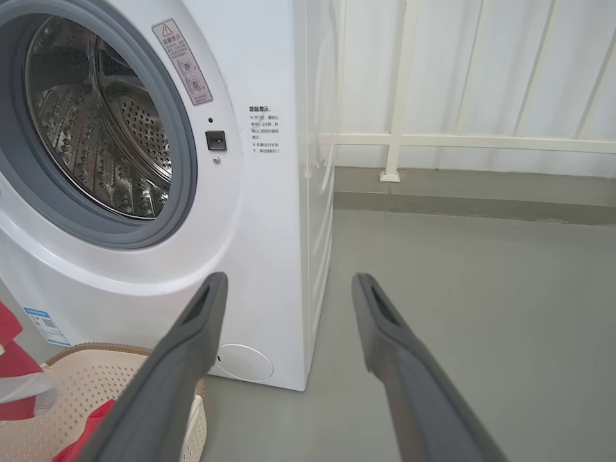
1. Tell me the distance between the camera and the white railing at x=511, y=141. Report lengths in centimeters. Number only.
121.6
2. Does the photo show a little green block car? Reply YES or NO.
NO
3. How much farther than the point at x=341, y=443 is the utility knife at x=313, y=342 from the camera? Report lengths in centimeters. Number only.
Not visible
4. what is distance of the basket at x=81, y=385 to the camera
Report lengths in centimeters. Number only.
52.0
